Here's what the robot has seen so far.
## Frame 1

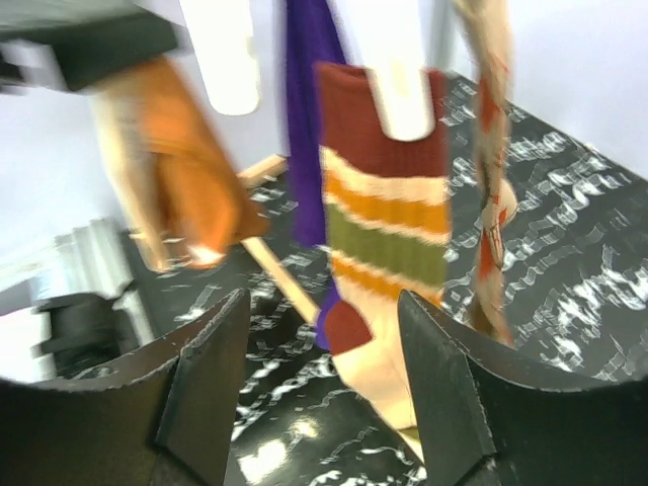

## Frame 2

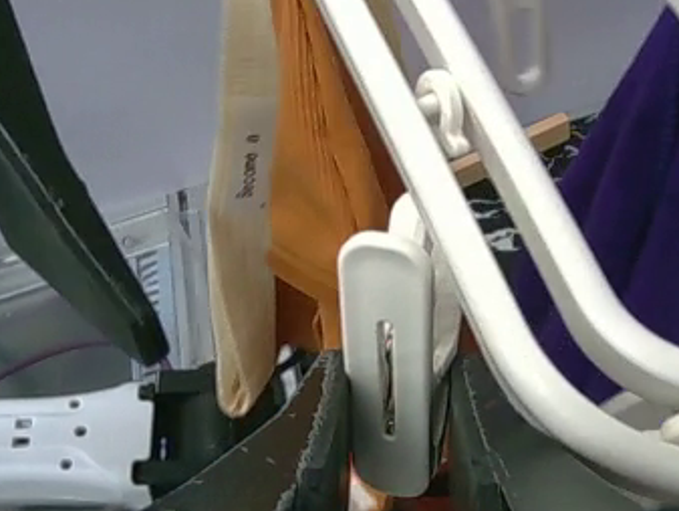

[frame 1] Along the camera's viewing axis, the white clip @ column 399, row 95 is 16 cm out.
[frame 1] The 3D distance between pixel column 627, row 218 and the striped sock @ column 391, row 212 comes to 54 cm.
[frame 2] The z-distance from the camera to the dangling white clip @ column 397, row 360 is 12 cm.
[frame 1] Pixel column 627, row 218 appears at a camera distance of 56 cm.
